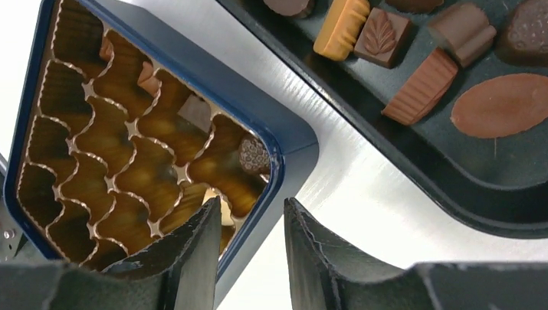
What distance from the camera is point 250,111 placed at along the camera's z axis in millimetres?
158

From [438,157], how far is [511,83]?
4.3 centimetres

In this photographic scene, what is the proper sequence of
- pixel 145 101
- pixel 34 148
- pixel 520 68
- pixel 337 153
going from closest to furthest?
pixel 520 68 < pixel 337 153 < pixel 145 101 < pixel 34 148

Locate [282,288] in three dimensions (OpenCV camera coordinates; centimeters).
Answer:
(0.5, 9.0, 22.0)

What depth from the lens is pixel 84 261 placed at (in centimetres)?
23.3

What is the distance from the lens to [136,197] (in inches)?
8.17

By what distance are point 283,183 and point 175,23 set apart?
14.5 centimetres

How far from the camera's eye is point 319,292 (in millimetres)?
65

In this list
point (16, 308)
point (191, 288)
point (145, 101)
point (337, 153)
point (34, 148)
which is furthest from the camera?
point (34, 148)

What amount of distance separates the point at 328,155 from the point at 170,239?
12.1 cm

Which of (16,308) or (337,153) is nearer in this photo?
(16,308)

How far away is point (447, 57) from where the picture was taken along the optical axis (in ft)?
0.48

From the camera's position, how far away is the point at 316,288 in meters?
0.07

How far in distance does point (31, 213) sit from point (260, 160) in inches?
7.91

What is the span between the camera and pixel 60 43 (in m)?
0.21

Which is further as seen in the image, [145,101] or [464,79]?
[145,101]

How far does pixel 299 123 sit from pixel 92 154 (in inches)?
5.56

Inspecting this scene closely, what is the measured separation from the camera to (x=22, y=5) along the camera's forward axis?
29.3cm

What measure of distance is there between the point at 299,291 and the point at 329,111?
0.381 feet

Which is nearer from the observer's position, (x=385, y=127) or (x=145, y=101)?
(x=385, y=127)

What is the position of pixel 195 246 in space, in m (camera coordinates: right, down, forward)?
(-0.021, 0.025, 0.087)

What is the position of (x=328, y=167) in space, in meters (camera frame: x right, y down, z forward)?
(0.031, 0.007, 0.195)

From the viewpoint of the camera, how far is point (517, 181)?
158 mm
